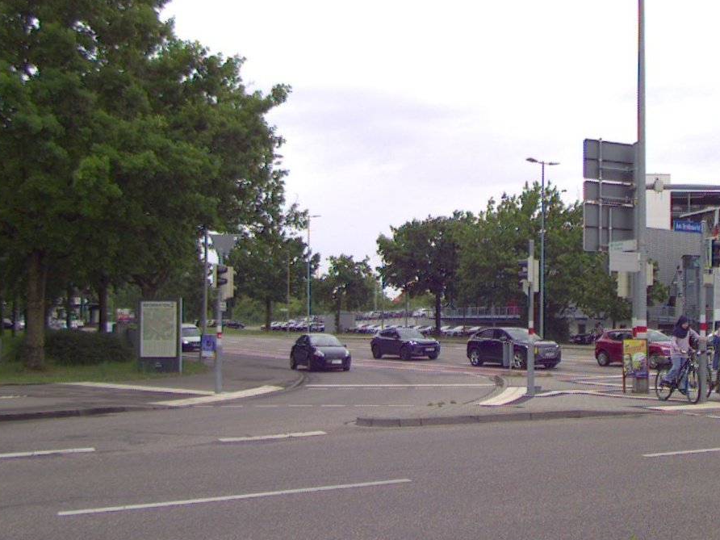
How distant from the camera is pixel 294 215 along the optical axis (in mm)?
38779

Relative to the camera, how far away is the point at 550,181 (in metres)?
63.0

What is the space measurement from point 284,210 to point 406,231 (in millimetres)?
33645

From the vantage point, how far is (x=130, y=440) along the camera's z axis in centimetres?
976

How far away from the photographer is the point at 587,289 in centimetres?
5502

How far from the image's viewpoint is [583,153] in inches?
806

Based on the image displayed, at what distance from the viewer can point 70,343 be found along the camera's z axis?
30703 mm

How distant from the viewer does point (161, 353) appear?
26.0 metres

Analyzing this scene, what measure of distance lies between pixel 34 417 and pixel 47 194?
11.9 metres

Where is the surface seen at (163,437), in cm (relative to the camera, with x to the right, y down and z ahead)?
(-241, 199, 995)

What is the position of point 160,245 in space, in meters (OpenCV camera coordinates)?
(-7.21, -0.82, 29.61)

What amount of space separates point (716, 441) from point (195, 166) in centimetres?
1793

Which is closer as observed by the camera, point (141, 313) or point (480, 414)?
point (480, 414)

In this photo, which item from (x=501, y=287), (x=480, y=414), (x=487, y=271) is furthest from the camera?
(x=501, y=287)

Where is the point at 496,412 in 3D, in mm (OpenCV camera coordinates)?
(2138, 2144, 12219)

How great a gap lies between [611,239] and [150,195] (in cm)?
1367

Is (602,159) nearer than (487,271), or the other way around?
(602,159)

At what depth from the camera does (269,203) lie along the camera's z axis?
38.9m

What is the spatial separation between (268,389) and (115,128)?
8.37 metres

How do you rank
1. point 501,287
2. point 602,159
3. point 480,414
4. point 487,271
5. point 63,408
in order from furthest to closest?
point 501,287 > point 487,271 > point 602,159 > point 63,408 > point 480,414

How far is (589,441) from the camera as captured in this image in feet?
30.8

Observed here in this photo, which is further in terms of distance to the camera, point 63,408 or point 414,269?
point 414,269

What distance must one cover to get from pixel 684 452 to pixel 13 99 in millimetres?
18442
